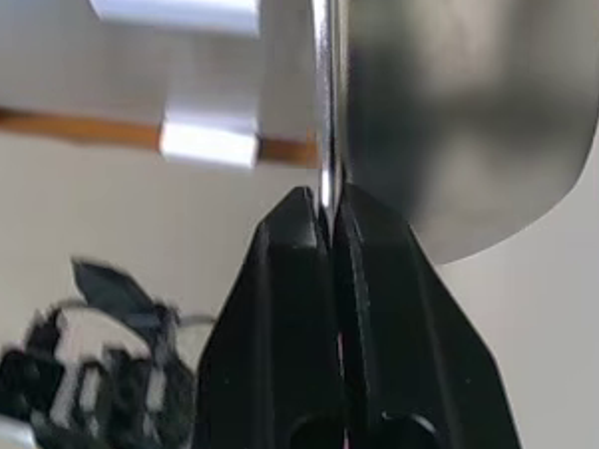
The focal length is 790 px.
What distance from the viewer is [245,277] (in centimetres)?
8.7

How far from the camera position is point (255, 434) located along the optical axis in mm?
70

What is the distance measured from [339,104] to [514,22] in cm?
2.7

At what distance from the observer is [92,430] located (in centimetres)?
43.7

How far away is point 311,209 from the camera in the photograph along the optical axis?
9.7 centimetres

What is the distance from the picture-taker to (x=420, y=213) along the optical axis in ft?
0.400

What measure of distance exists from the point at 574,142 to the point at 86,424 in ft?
1.238

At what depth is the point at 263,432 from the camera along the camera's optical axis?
0.070m

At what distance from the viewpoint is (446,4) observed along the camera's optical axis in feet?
0.336

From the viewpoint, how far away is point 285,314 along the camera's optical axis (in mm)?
81

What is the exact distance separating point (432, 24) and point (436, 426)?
0.055 metres

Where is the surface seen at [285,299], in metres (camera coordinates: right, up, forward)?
(-0.002, -0.008, 0.083)

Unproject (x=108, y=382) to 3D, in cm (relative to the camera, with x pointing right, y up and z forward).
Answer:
(-11.1, -9.1, 45.5)

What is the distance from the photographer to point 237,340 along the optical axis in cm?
7.9

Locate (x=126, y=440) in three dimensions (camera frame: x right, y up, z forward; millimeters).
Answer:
(-97, -120, 442)
